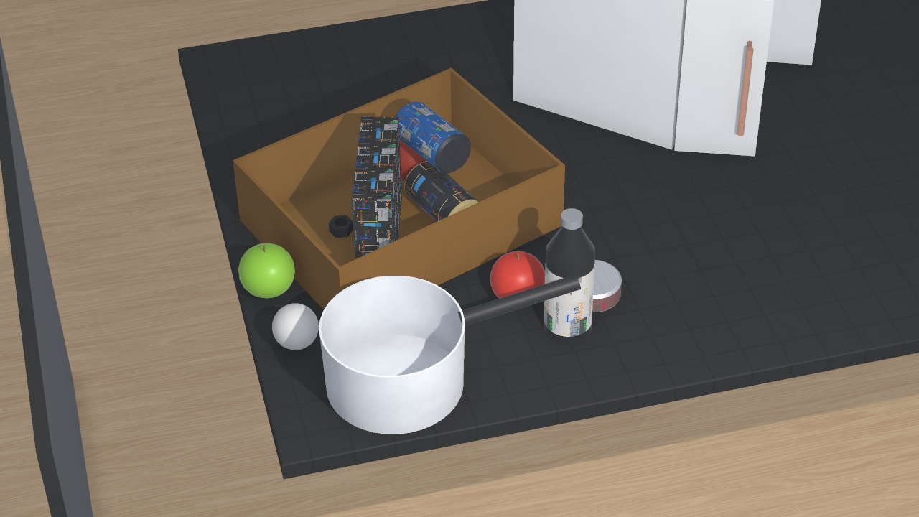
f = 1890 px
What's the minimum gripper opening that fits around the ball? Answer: around 0.07 m
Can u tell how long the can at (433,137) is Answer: around 0.13 m
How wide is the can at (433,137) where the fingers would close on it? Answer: around 0.06 m
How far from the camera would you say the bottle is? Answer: around 2.62 m
